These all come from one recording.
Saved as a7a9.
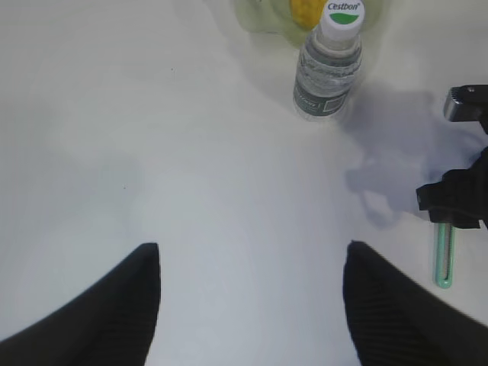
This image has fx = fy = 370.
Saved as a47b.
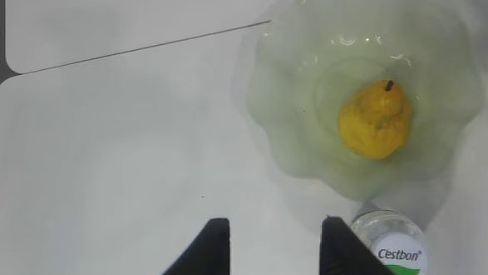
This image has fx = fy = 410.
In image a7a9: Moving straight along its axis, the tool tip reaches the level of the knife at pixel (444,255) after 25.2 centimeters.
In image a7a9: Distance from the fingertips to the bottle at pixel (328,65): 25.6 centimeters.
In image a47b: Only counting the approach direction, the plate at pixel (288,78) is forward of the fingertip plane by 33.5 centimeters.
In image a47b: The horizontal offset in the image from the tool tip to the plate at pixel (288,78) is 1.9 centimeters to the right.
